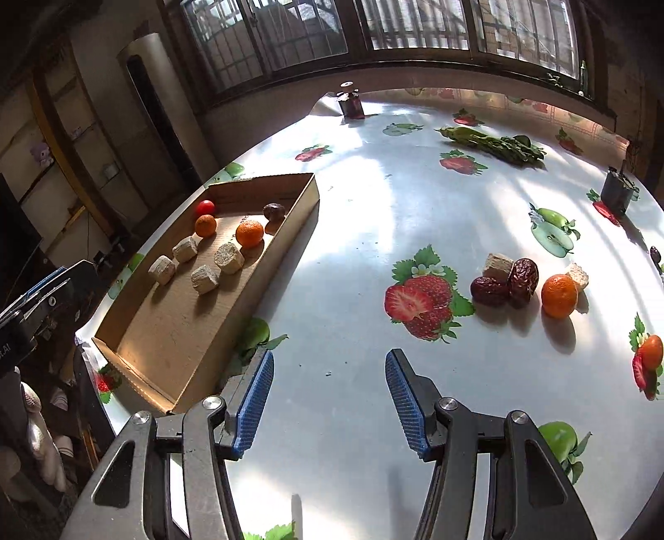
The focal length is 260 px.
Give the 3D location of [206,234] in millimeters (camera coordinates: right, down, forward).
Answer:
(-166, -72, 316)

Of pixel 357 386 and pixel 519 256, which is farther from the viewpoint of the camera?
pixel 519 256

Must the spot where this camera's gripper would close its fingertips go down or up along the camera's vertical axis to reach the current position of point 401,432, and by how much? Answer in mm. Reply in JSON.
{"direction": "down", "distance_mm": 57}

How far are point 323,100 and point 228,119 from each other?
1349 mm

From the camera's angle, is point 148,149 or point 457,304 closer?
point 457,304

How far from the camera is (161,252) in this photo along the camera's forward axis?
1.028 feet

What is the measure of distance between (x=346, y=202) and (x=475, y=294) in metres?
0.191

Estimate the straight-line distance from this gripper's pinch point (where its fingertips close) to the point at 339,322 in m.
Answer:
0.075

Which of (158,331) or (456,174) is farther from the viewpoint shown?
(456,174)

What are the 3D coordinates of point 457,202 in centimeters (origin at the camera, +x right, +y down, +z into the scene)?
(15.2, -9.9, 25.9)

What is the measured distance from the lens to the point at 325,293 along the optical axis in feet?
0.737

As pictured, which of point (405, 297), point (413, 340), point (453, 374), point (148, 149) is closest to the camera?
point (453, 374)

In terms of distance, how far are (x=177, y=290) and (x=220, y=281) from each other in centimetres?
7.0

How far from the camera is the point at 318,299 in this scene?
22.2 centimetres

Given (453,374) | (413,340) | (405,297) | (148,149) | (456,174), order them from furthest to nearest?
(148,149), (456,174), (405,297), (413,340), (453,374)

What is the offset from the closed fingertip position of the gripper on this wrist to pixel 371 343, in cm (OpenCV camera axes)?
(3.2, 0.6, 5.6)

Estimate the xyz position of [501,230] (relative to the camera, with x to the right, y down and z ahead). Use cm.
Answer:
(18.3, -5.9, 21.8)

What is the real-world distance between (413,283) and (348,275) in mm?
59

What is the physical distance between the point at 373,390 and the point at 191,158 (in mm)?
1993

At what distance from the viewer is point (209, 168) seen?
1.706m

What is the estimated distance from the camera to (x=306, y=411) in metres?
0.163

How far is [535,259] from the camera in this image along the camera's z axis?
0.187 meters

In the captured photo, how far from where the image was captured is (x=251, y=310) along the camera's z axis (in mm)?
222

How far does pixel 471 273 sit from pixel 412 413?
165mm

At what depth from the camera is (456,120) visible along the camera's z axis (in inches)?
17.18

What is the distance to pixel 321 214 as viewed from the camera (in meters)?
0.299

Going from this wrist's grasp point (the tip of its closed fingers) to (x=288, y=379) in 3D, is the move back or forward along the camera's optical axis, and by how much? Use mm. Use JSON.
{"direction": "forward", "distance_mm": 52}
